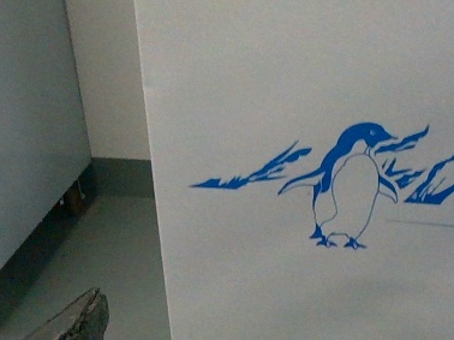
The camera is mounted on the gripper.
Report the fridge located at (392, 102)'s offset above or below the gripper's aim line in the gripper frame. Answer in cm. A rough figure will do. 4 down
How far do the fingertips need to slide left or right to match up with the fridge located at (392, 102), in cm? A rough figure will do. 10 to the right
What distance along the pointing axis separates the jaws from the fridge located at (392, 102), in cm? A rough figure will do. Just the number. 28
